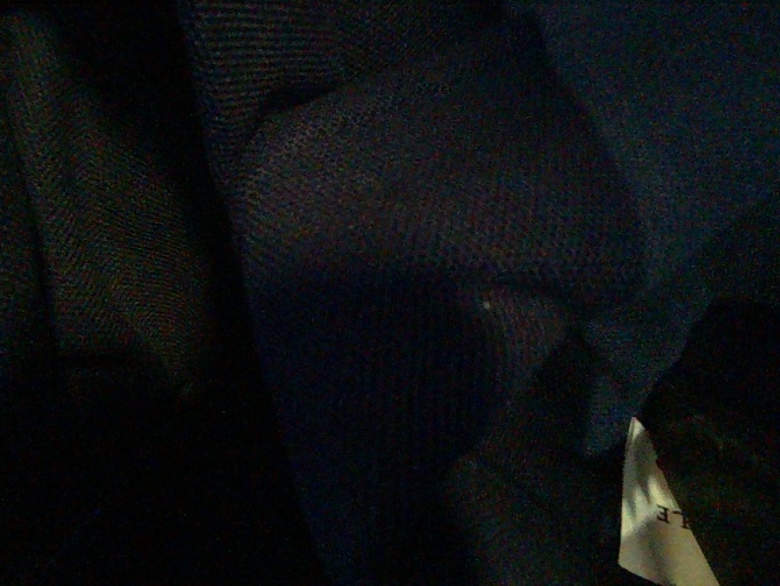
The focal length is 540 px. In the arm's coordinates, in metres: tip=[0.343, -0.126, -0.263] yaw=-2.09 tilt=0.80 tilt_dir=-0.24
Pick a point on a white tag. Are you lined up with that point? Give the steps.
White tag: pixel (658, 519)
Going straight down, the gripper lands at: (408, 387)
Offset right in the image ≈ 0.042 m
Offset up in the image ≈ -0.022 m
Image right, in the arm's axes = (cos(yaw), sin(yaw)) = (cos(-2.09), sin(-2.09)) = (-0.496, -0.868)
Image up, in the arm's axes = (-sin(yaw), cos(yaw)) = (0.868, -0.496)
Move = offset right × image right + offset up × image up = 0.042 × (-0.496, -0.868) + (-0.022) × (0.868, -0.496) = (-0.040, -0.026) m
Target = tip + move = (0.343, -0.126) + (-0.040, -0.026) = (0.303, -0.152) m
Length of the move = √((-0.040)² + (-0.026)²) = 0.048 m
Lined up (within 0.02 m)? 0.048 ≥ 0.02, so no
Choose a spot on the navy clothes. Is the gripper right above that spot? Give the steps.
Navy clothes: pixel (379, 245)
Going straight down, the gripper lands at: (408, 387)
Offset right in the image ≈ 0.007 m, ignoring height (the point only appears left of the landing spot because of the viewpoint)
Offset up in the image ≈ 0.014 m
Image right, in the arm's axes = (cos(yaw), sin(yaw)) = (cos(-2.09), sin(-2.09)) = (-0.496, -0.868)
Image up, in the arm's axes = (-sin(yaw), cos(yaw)) = (0.868, -0.496)
Move = offset right × image right + offset up × image up = 0.007 × (-0.496, -0.868) + 0.014 × (0.868, -0.496) = (0.009, -0.013) m
Target = tip + move = (0.343, -0.126) + (0.009, -0.013) = (0.352, -0.139) m
Length of the move = √(0.009² + (-0.013)²) = 0.016 m
Lined up (within 0.02 m)? 0.016 < 0.02, so yes
